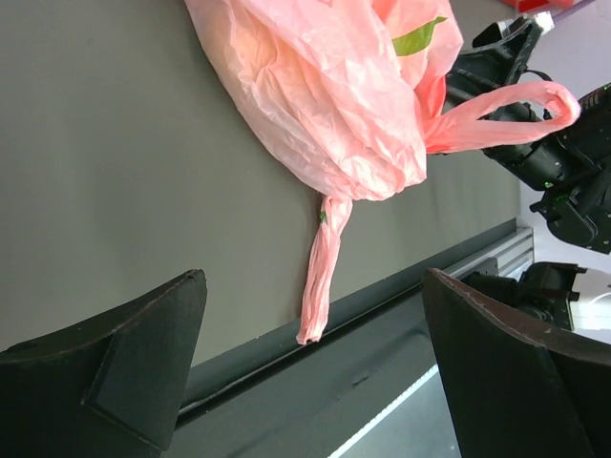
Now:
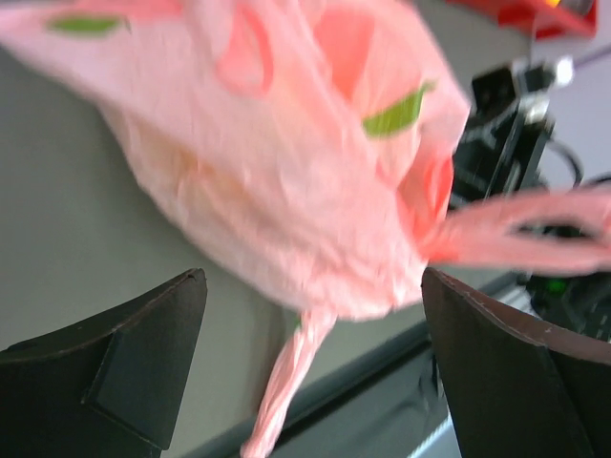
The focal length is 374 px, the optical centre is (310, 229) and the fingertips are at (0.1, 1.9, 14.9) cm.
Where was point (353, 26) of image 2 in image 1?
out of view
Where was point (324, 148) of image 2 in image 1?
[370, 52]
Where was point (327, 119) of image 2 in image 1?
[371, 34]
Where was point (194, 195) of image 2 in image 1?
[269, 82]
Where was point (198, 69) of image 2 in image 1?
out of view
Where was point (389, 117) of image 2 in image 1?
[410, 41]
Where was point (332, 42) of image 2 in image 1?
out of view
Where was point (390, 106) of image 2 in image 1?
[412, 32]
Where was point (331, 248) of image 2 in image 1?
[368, 129]
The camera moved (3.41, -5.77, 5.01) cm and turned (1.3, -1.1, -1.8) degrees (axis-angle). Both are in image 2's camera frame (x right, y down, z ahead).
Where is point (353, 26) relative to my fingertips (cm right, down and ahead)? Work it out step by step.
Same point in image 1: out of view, so can't triangulate
Depth ~ 19.2 cm
Right of the camera ~ 2.2 cm
Down from the camera ~ -10.6 cm
From the fingertips = (right, down, depth) - fingertips = (2.2, -10.6, 19.2) - (0.1, 1.9, 14.9) = (2.1, -12.5, 4.3) cm
If I closed now, would that point be between the fingertips? no
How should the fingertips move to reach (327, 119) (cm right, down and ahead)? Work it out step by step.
Same point in image 1: (371, 34)
Lens distortion: small
With the camera's turn undone = (371, 34) rotated by (-1.3, 1.1, 1.8) degrees = (384, 46)
Parallax in y = 46 - 119 = -73 px
Pixels from centre = 46 - 229 = -183 px
Depth = (focal length * move down - pixels from centre * move ahead) / parallax = (374 * (-5.77) - (-183) * 5.01) / (-73) = (-2157.98 - (-916.83)) / (-73) = -1241.15 / (-73) = 17.0 cm
Right of the camera = (x - centre x) * depth / focal length = (327 - 310) * 17.0 / 374 = 0.8 cm
Down from the camera = (y - centre y) * depth / focal length = (119 - 229) * 17.0 / 374 = -5.0 cm
From the fingertips = (right, down, depth) - fingertips = (0.8, -5.0, 17.0) - (0.1, 1.9, 14.9) = (0.7, -6.9, 2.1) cm
If I closed now, would that point be between the fingertips? no
